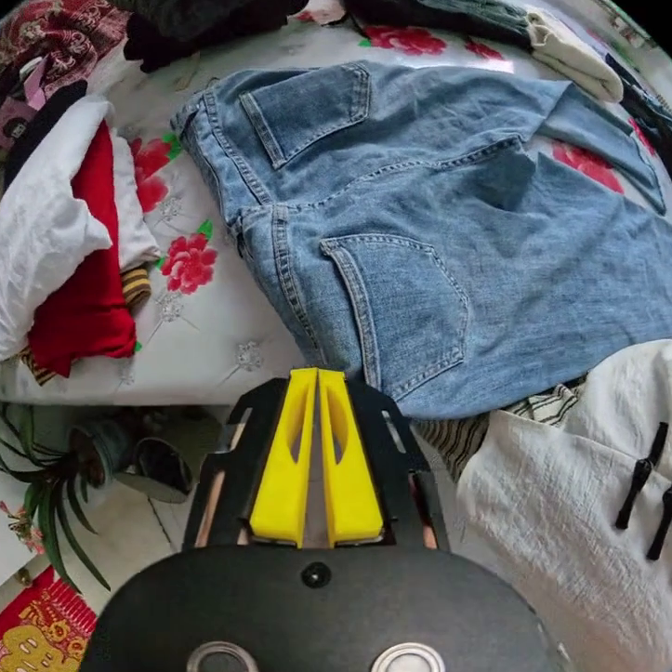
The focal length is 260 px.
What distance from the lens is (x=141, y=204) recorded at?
0.902ft

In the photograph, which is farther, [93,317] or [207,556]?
[93,317]

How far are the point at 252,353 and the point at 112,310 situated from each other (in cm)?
17.8

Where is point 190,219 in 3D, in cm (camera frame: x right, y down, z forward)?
(-17.3, -14.6, 27.5)

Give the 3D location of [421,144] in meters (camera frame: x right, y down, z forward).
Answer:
(0.099, -0.223, 0.253)

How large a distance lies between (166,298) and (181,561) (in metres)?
0.305

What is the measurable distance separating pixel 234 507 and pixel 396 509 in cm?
4.4

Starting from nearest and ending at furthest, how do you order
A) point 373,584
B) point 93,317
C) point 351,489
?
point 373,584 < point 351,489 < point 93,317

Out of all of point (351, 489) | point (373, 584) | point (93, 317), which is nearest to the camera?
point (373, 584)

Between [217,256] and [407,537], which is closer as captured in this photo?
[407,537]

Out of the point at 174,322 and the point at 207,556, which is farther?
the point at 174,322

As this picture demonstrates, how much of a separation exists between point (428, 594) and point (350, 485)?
3.7 cm

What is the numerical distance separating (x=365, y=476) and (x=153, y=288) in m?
0.327

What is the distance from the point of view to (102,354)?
0.810 ft

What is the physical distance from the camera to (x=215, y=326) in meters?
0.272

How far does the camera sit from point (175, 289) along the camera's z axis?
0.274 m

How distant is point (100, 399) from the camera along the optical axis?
0.937ft

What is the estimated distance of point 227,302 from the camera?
272mm

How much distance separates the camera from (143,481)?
2.091 ft

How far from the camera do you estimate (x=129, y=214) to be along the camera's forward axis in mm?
245

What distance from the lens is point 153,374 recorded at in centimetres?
27.5

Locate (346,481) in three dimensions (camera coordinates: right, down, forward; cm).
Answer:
(0.3, 4.2, 6.9)

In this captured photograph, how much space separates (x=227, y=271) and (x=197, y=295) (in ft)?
0.144
